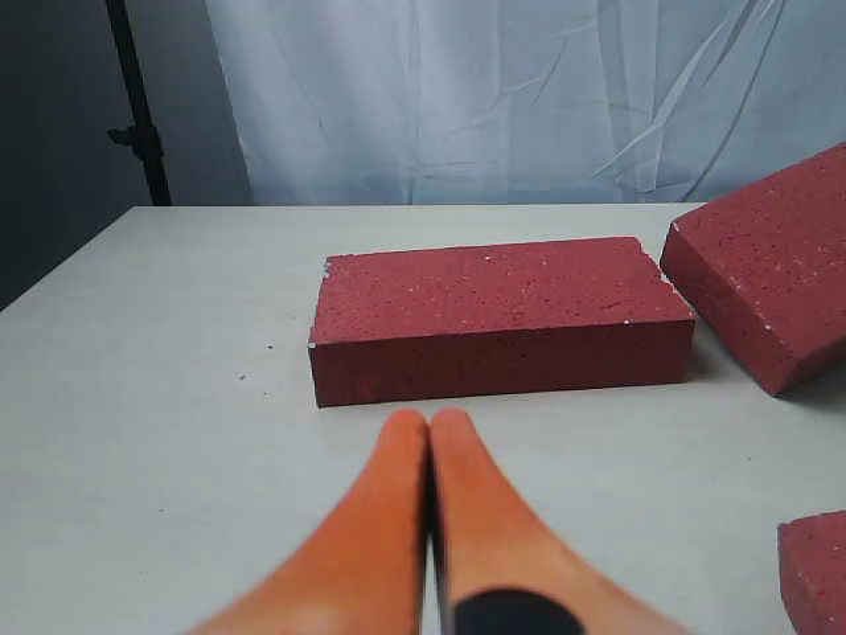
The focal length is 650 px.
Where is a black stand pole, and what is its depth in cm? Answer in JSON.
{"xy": [139, 107], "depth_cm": 73.3}
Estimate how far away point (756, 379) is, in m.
0.407
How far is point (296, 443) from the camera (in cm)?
39.2
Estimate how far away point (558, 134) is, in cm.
68.5
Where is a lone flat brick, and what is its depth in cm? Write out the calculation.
Pixel: (496, 319)
Endpoints: (311, 332), (686, 306)
Size in the image = √((686 - 311)² + (332 - 306)²) = 376 px
Actual size ≈ 23.4 cm
Distance from the camera = focal length · actual size / size in the image = 650 · 23.4 / 376 = 40.5 cm
